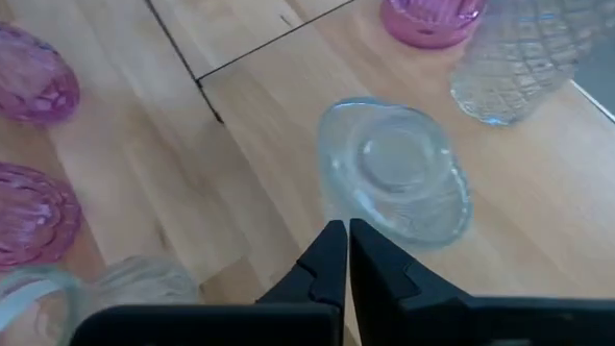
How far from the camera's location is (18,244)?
20.9cm

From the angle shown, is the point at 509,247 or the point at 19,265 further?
the point at 19,265

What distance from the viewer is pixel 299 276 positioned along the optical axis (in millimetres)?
68

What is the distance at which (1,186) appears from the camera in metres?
0.197

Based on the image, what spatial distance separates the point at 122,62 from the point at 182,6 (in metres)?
0.074

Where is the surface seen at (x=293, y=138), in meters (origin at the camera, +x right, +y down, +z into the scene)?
(-0.008, -0.021, 0.205)

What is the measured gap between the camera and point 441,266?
17.4 cm

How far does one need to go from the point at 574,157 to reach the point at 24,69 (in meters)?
0.351

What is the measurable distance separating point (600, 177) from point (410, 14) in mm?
144

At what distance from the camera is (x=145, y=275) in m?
0.176

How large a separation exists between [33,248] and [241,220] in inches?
5.10

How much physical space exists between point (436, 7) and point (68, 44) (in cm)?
30.2

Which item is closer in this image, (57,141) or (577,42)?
(577,42)

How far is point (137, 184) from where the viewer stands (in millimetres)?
248

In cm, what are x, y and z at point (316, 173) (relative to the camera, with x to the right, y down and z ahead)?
(0.5, 0.0, 19.7)

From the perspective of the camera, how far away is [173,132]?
0.262m

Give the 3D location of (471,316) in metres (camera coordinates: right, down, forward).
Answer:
(0.017, 0.015, 0.035)

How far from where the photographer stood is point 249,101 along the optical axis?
0.708 ft

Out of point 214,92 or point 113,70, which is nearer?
point 214,92

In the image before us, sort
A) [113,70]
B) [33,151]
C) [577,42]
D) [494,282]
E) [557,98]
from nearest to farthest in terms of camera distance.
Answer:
1. [577,42]
2. [494,282]
3. [557,98]
4. [33,151]
5. [113,70]

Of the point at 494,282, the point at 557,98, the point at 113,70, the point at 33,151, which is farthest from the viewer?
the point at 113,70

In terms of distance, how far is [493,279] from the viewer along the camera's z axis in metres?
0.170
